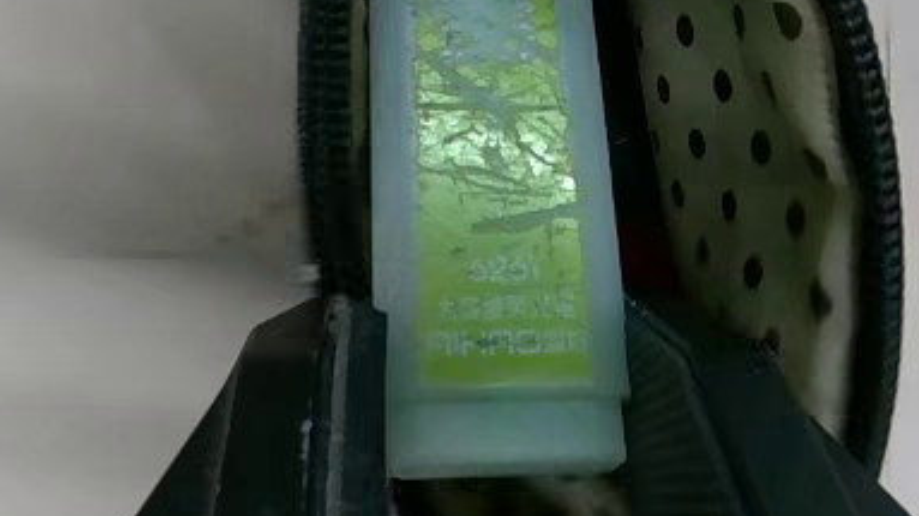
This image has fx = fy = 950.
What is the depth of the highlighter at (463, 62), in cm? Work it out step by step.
Physical size ≈ 2.3 cm
Endpoints: (369, 69), (597, 54)
Size in pixels = √((597 − 369)² + (69 − 54)²) = 228 px
Depth = focal length × physical size ÷ size in pixels = 950 × 2.3 ÷ 228 = 9.6 cm
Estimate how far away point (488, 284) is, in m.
0.09
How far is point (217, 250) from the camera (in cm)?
16.4
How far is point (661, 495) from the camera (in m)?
0.08
